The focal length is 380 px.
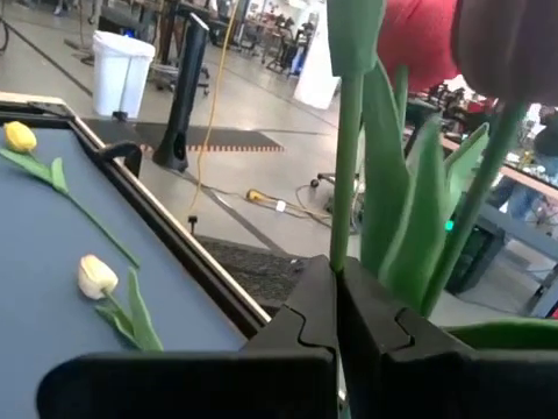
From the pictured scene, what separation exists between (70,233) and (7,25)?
17.976 ft

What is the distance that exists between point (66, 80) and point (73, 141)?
3.80 m

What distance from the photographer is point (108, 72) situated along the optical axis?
334.6 centimetres

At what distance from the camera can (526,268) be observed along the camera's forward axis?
2991 mm

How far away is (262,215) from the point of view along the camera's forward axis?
2676 mm

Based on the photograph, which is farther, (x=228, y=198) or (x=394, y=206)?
(x=228, y=198)

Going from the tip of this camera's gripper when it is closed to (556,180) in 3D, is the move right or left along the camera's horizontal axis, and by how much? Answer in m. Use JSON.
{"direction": "right", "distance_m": 1.831}

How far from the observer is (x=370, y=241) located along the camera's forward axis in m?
0.12

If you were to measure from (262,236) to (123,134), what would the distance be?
1626 mm

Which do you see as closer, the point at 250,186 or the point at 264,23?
the point at 250,186

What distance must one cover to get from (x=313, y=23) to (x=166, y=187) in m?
3.88

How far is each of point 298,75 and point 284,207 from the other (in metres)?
3.28

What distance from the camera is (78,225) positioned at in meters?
0.48

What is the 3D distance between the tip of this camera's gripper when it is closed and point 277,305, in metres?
0.81

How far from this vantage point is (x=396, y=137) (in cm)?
11.2

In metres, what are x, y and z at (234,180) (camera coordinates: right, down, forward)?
(-0.353, -0.228, 3.032)

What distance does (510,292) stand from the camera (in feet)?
9.32

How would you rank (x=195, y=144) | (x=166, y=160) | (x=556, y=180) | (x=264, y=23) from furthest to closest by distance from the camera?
(x=264, y=23) > (x=195, y=144) > (x=166, y=160) > (x=556, y=180)

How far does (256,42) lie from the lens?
5.28m

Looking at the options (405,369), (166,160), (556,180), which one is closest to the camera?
(405,369)

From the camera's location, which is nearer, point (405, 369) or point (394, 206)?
point (405, 369)

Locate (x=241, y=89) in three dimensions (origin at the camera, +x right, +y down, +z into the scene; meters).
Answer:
(-0.505, -1.638, 5.133)

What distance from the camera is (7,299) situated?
1.160 feet

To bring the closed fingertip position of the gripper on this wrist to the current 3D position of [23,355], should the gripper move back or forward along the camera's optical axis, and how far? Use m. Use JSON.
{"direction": "forward", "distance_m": 0.204}

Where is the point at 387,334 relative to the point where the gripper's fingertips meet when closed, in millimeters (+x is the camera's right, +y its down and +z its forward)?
(2, 2, -45)

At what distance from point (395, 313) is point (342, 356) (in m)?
0.03

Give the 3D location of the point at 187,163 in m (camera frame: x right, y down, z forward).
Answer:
(-0.734, -0.372, 3.077)
